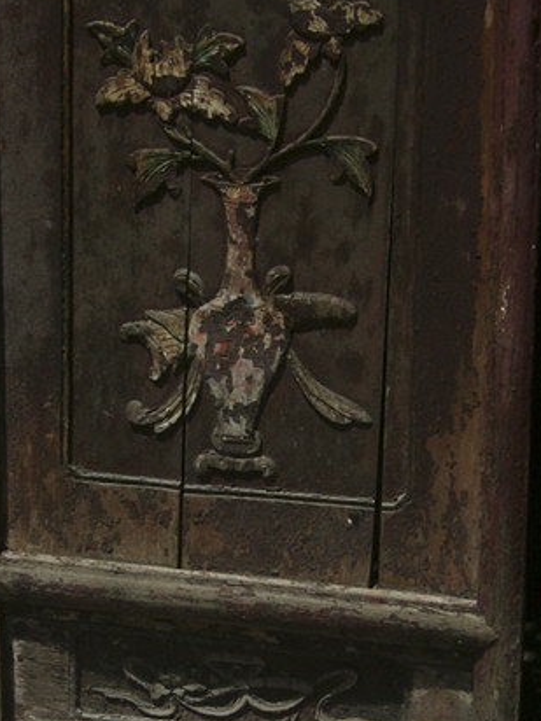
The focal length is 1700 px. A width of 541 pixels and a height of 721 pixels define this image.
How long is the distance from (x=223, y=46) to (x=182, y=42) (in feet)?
0.18

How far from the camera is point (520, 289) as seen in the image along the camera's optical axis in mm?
2160

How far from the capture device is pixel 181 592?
7.77 feet

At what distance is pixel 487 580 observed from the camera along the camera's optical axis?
2.26 m

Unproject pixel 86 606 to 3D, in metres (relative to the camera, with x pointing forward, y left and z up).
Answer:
(2.42, 0.26, -0.35)

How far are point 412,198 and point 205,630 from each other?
0.68 m

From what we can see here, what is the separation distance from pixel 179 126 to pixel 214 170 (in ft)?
0.24

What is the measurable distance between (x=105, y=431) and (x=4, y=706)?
1.51ft

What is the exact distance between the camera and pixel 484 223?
2.18m

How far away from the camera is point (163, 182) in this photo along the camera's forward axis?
2273 millimetres

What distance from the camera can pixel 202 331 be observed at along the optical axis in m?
2.31

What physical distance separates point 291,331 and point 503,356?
0.29 m

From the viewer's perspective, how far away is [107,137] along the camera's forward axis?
2279mm

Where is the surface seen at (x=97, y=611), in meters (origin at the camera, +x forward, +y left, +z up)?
(2.42, 0.25, -0.36)

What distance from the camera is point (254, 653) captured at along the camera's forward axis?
94.7 inches

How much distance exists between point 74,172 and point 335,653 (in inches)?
29.6

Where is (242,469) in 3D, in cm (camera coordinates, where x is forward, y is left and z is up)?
(234, 4, -15)

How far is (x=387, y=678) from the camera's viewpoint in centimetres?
236
